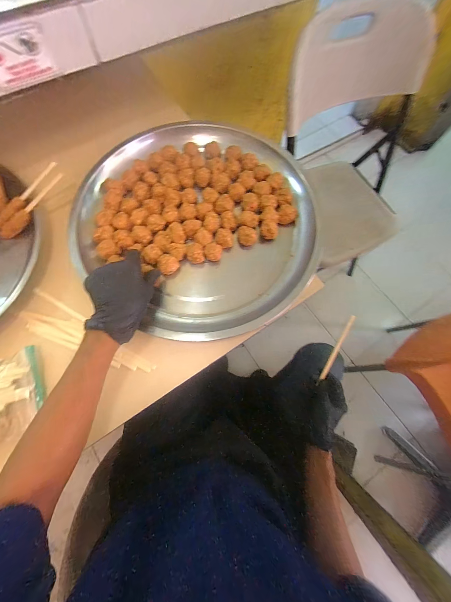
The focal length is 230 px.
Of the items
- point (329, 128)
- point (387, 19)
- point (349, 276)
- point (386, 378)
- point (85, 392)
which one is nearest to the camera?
point (85, 392)

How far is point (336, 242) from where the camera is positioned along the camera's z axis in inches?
42.66

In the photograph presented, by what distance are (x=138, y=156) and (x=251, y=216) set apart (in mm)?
283

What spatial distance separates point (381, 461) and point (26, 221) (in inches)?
55.24

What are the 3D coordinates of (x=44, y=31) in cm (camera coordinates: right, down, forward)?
(-27.5, -41.0, 34.3)

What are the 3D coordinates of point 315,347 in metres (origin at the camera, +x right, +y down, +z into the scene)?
(0.256, 0.131, 0.639)

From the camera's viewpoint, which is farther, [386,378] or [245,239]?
[386,378]

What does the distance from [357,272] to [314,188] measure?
510mm

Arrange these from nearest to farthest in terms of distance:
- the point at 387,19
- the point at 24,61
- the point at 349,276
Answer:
the point at 24,61
the point at 387,19
the point at 349,276

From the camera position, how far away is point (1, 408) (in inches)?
14.07

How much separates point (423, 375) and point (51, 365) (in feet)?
2.90

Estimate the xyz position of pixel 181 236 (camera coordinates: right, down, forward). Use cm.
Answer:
(-8.6, -12.8, 44.3)

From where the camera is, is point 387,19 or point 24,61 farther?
point 387,19

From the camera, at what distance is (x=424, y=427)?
0.86 m

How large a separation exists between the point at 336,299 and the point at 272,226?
48.92 inches

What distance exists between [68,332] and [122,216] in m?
0.24

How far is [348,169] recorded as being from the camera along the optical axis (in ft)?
3.23

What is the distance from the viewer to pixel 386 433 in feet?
3.10

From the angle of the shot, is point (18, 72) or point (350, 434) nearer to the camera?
point (18, 72)

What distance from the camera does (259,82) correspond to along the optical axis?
0.86 metres

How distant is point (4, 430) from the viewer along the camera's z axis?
0.35m

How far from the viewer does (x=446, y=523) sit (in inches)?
30.82

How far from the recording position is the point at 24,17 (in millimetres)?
325
